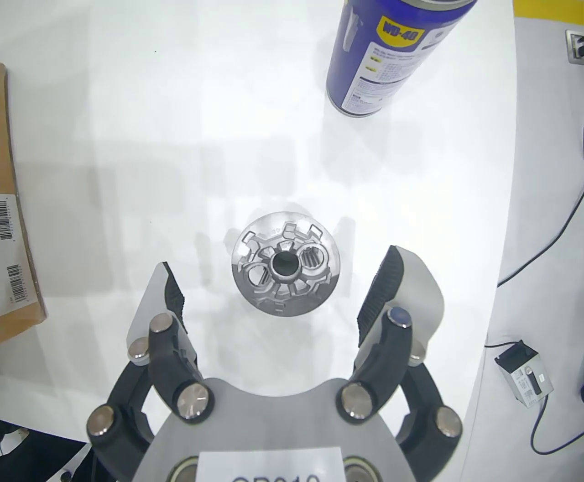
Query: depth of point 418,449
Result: Depth: 6.0 cm.
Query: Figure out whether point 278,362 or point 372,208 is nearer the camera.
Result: The closer one is point 372,208.
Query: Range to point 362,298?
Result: It's 18.0 cm away.
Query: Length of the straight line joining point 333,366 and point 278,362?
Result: Roughly 4.8 cm in a straight line.
